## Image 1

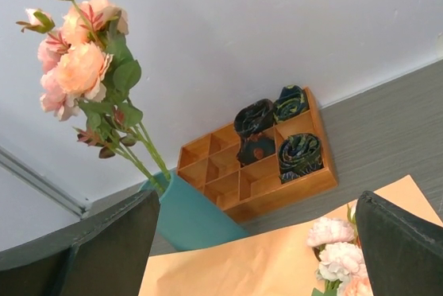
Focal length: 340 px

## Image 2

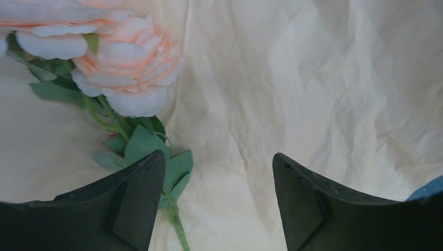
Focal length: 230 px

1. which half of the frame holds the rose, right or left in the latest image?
Left.
